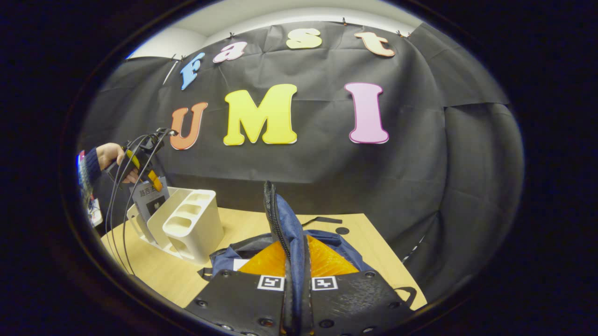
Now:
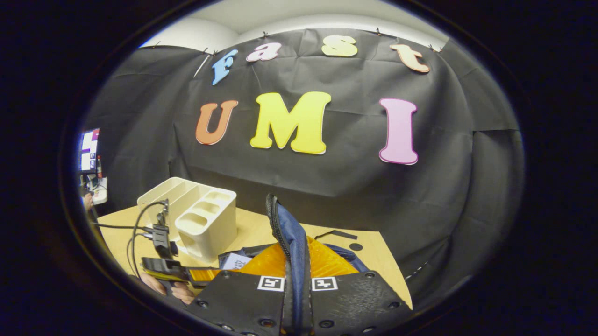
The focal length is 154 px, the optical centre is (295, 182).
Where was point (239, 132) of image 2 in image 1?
[212, 132]
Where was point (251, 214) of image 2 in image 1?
[235, 212]
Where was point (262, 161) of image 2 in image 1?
[237, 158]
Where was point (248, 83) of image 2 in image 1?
[216, 84]
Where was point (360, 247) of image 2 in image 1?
[347, 230]
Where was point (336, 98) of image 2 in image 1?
[302, 88]
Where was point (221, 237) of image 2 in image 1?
[209, 237]
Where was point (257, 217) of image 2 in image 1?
[242, 214]
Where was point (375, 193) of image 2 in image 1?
[352, 175]
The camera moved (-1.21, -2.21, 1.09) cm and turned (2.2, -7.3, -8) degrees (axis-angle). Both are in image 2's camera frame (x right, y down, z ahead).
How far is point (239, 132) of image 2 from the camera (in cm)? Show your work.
Same point in image 1: (212, 132)
Lens distortion: too large to triangulate
Depth ~ 70.6 cm
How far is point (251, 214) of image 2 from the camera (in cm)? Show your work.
Same point in image 1: (235, 212)
Lens distortion: too large to triangulate
Depth ~ 72.1 cm
